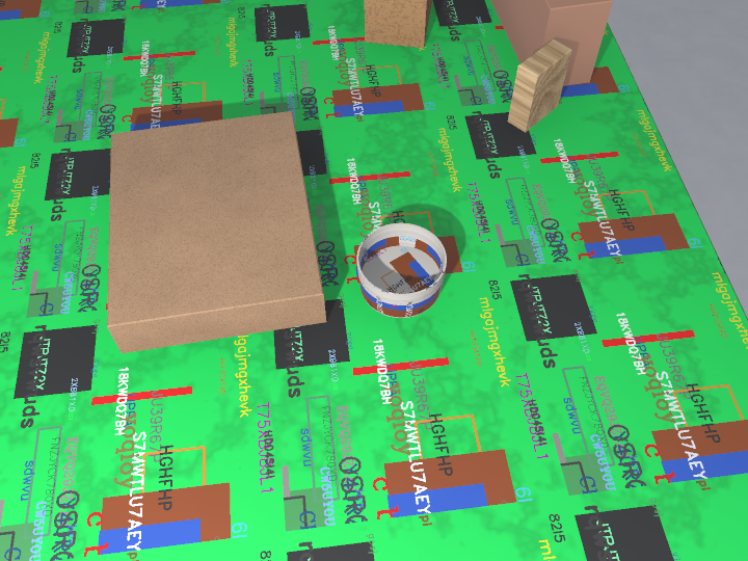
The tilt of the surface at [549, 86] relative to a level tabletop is 90°.
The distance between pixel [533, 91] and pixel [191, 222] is 248 millimetres.
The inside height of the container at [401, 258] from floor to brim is 21 millimetres.
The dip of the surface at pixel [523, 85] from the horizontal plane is 90°.
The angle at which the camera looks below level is 55°.
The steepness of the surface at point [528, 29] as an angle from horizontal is 90°.
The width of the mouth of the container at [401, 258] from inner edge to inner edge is 52 millimetres.
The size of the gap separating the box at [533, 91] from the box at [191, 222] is 156 millimetres.
